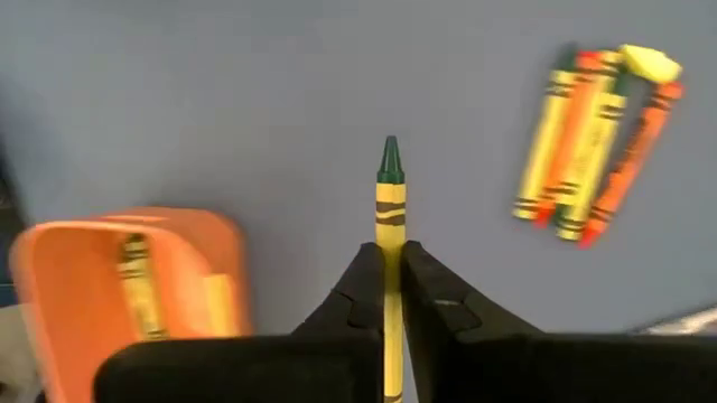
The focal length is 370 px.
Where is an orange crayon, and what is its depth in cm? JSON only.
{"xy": [586, 90], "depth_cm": 17.9}
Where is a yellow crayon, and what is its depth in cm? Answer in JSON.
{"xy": [132, 268], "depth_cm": 23.7}
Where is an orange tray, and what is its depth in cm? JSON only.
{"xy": [65, 251], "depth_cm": 20.3}
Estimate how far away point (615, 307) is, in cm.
21.4
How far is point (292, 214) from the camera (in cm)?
22.5
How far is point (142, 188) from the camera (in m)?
0.235
